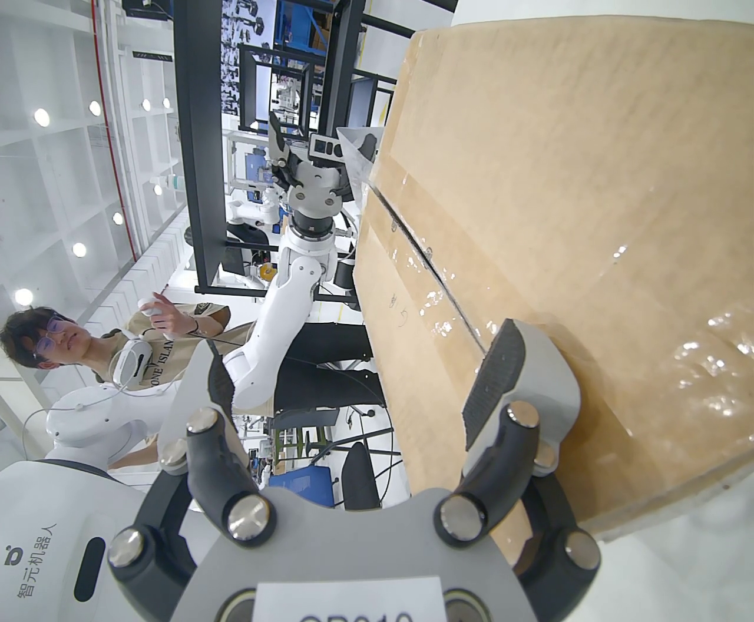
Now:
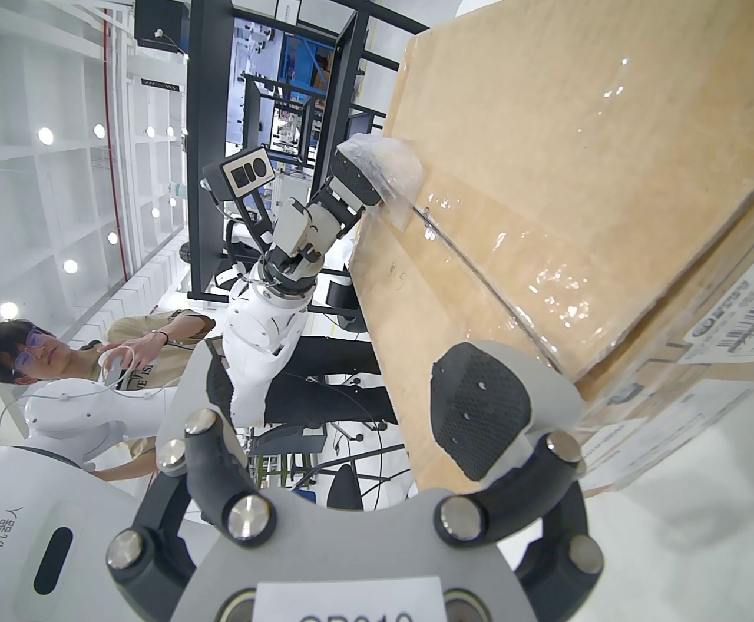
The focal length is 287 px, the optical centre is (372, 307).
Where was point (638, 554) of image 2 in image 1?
[634, 582]
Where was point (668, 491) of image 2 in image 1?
[668, 531]
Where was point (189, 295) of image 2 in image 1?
[197, 288]
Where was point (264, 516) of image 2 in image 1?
on the gripper
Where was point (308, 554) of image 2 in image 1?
on the gripper
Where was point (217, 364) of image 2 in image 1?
on the gripper
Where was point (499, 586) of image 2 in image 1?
on the gripper
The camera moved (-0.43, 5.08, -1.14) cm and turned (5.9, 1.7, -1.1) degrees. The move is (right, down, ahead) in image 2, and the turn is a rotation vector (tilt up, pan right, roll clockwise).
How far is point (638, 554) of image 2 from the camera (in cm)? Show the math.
In image 1: (634, 582)
Lens distortion: too large to triangulate
Depth by eye ≈ 18.3 cm
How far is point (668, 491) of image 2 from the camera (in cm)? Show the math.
In image 1: (668, 531)
Lens distortion: too large to triangulate
Depth by eye ≈ 17.4 cm
